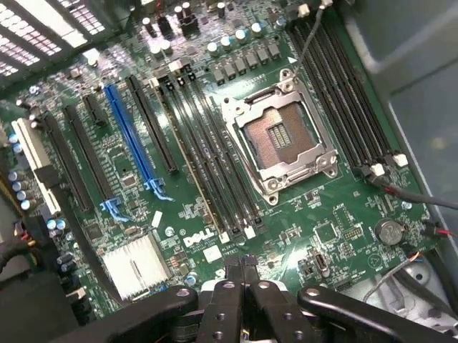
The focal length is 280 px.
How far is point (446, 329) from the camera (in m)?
0.24
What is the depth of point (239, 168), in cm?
24.3
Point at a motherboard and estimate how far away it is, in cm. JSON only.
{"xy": [191, 144], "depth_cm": 24.3}
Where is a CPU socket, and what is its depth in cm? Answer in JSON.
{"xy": [280, 139], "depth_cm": 24.0}
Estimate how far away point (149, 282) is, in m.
0.23
